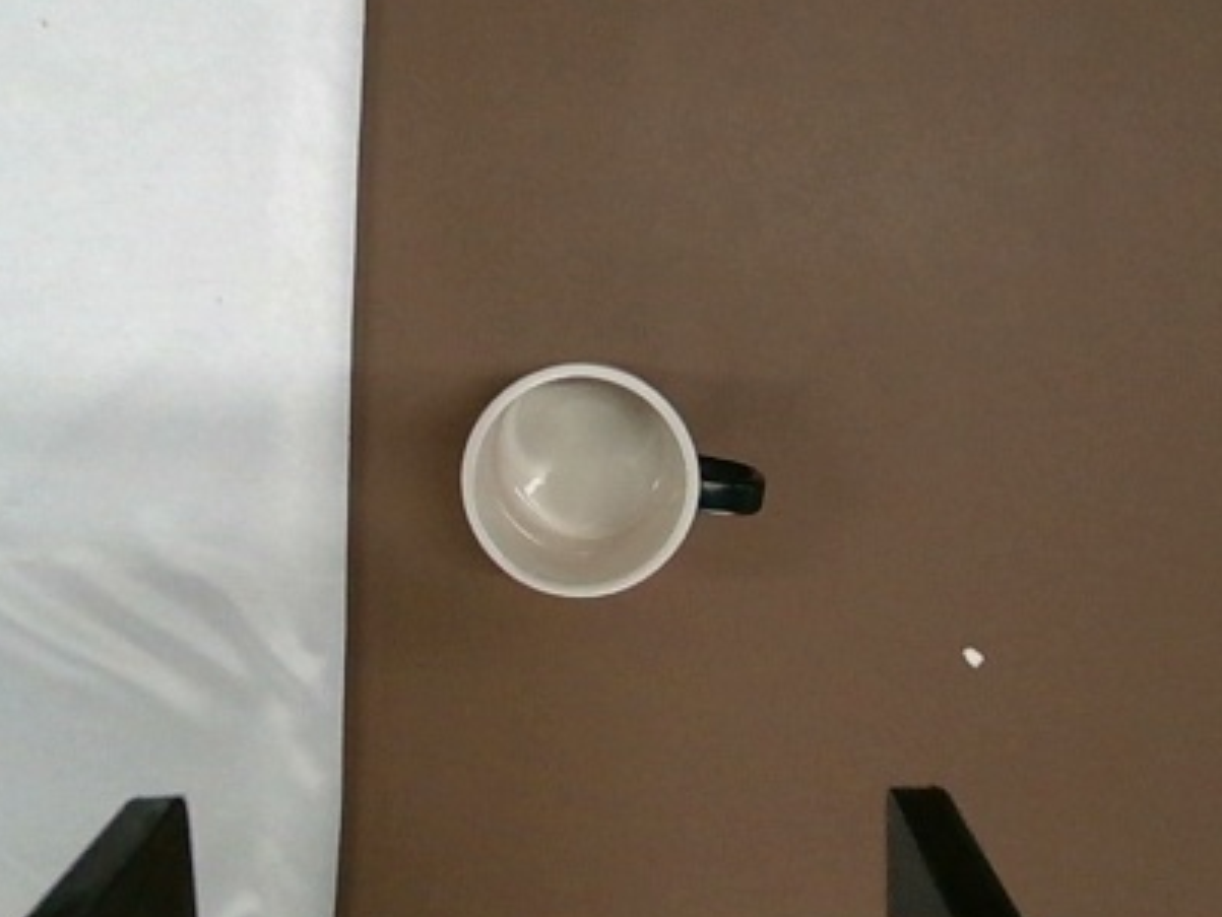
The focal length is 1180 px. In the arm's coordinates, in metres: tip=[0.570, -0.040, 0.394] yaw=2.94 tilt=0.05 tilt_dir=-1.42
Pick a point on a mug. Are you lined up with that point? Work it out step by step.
Mug: at (589, 479)
Going straight down, the gripper lands at: (603, 447)
Gap right in the picture ≈ -0.006 m
Gap up in the picture ≈ -0.015 m
Picture right, in the arm's axes = (cos(yaw), sin(yaw)) = (cos(2.94), sin(2.94)) = (-0.980, 0.200)
Picture up, in the arm's axes = (-sin(yaw), cos(yaw)) = (-0.200, -0.980)
Move = gap right · picture right + gap up · picture up = -0.006 · (-0.980, 0.200) + (-0.015) · (-0.200, -0.980) = (0.009, 0.013) m
Target = tip + move = (0.570, -0.040) + (0.009, 0.013) = (0.579, -0.027) m
Length of the move = √(0.009² + 0.013²) = 0.016 m
Lined up (within 0.02 m)? 0.016 < 0.02, so yes
